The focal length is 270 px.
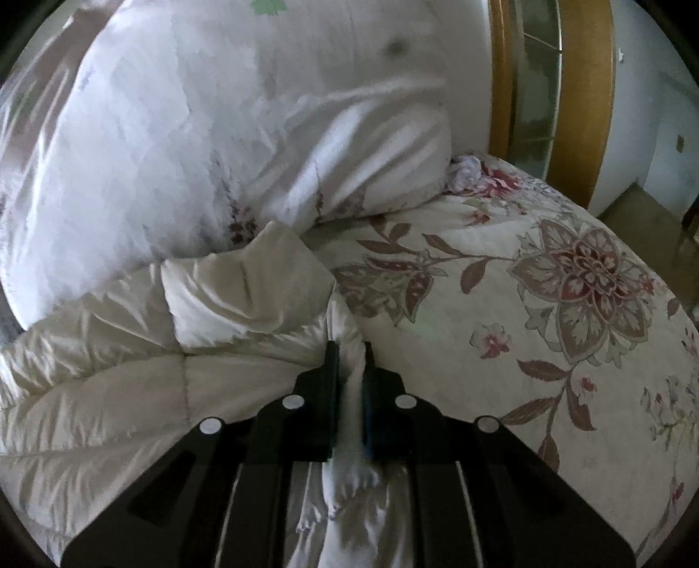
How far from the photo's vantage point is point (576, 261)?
17.3 centimetres

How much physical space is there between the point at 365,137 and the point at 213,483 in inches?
7.57

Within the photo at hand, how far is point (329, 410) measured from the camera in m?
0.078

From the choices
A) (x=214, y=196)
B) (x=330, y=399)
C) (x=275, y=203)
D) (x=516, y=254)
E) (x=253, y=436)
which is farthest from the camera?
(x=516, y=254)

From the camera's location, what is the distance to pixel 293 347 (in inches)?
5.03

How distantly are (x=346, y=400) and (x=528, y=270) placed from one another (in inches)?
6.71

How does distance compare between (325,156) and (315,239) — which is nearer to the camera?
(325,156)

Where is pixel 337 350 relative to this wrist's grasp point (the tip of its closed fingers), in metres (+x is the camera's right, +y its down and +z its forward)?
(-0.006, -0.009, -0.017)

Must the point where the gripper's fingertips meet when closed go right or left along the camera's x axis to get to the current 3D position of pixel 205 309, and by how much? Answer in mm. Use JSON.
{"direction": "left", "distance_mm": 69}

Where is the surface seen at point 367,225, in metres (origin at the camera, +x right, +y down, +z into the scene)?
(0.017, -0.053, 0.230)

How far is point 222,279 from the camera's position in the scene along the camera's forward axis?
0.396 ft

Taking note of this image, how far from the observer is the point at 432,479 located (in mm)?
48

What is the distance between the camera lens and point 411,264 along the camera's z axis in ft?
0.643

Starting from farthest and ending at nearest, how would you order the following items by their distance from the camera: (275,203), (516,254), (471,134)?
(471,134) → (516,254) → (275,203)

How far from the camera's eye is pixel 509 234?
203 mm

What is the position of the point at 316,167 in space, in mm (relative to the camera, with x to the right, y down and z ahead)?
(-21, -75, 158)

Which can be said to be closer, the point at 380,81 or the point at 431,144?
the point at 380,81

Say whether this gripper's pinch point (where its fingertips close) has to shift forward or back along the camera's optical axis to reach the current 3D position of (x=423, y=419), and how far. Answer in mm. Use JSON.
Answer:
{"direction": "back", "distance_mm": 59}

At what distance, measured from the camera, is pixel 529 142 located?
0.914m

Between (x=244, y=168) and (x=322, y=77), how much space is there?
7.3 cm

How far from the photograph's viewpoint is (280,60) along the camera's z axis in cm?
10.7

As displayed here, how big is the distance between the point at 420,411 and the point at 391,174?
175mm

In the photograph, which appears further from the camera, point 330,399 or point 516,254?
point 516,254

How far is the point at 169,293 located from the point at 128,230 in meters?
0.057

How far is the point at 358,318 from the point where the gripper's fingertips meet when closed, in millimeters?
45

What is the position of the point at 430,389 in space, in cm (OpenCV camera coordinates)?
(4.4, 5.6, 13.2)

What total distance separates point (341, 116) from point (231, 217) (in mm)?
94
